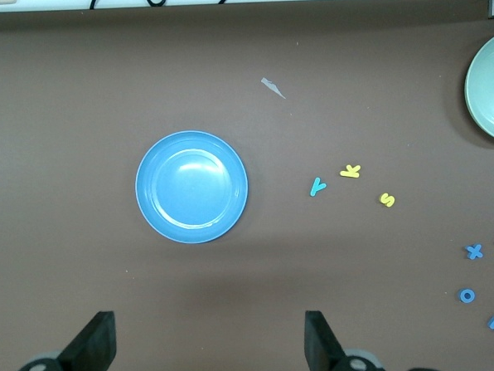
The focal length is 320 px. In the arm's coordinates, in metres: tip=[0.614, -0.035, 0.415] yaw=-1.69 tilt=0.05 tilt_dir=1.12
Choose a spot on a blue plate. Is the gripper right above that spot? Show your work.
Blue plate: pixel (191, 186)
Spot straight below the gripper: (237, 215)
Offset right in the image ~ -0.083 m
Offset up in the image ~ 0.052 m
Image right, in the arm's axes = (cos(yaw), sin(yaw)) = (cos(-1.69), sin(-1.69)) = (-0.119, -0.993)
Image up, in the arm's axes = (-sin(yaw), cos(yaw)) = (0.993, -0.119)
Move = offset right * image right + offset up * image up = -0.083 * (-0.119, -0.993) + 0.052 * (0.993, -0.119) = (0.062, 0.076) m
Target = tip + move = (0.614, -0.035) + (0.062, 0.076) = (0.676, 0.041) m
Distance to move = sqrt(0.062**2 + 0.076**2) = 0.098 m
Lined up (within 0.02 m)? 0.098 >= 0.02, so no
